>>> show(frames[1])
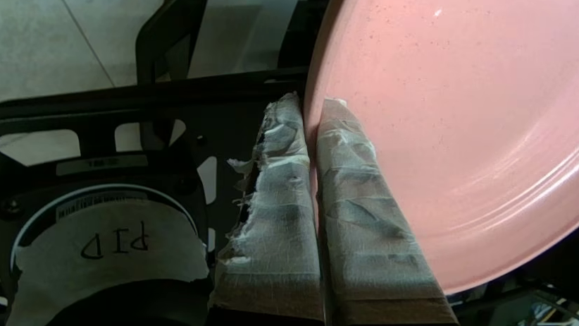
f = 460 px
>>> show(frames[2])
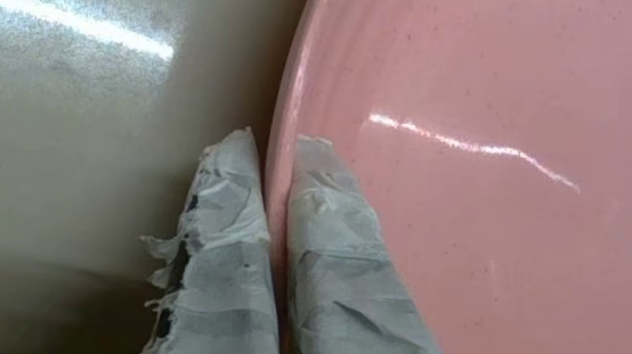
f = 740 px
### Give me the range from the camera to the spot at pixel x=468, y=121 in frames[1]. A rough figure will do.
0.20 m

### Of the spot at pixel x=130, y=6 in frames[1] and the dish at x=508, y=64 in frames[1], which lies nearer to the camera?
The dish at x=508, y=64 in frames[1]

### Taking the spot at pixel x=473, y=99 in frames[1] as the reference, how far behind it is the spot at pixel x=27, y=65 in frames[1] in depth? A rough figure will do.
0.41 m

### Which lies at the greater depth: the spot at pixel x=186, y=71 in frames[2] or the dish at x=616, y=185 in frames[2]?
The dish at x=616, y=185 in frames[2]

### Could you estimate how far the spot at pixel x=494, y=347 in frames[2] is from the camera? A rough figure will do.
0.18 m

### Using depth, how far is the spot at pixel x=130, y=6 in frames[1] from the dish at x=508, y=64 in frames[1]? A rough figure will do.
0.56 m

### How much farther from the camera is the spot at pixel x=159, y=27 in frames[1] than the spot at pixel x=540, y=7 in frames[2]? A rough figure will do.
0.26 m

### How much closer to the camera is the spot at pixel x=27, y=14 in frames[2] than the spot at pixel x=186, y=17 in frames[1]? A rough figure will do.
0.32 m

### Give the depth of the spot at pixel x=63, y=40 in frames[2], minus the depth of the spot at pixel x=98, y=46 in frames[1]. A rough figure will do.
-0.50 m

